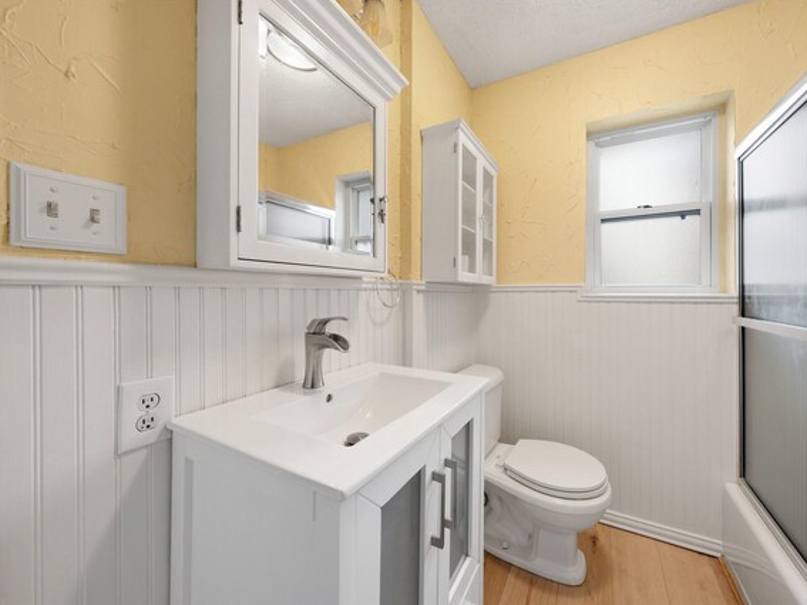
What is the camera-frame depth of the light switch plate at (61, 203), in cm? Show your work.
Edges: (9, 212), (127, 213)
True span parallel to the image plane ≈ 18.6 cm
Apparent span = √((127 − 9)² + (213 − 212)²) = 118 px
Focal length ≈ 330 px
Distance from the camera = focal length × true span / apparent span = 330 × 18.6 / 118 = 52.0 cm
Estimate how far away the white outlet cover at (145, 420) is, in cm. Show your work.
Edges: (145, 379), (145, 447)
True span parallel to the image plane ≈ 12.3 cm
Apparent span = 447 − 379 = 68 px
Distance from the camera = focal length × true span / apparent span = 330 × 12.3 / 68 = 59.7 cm
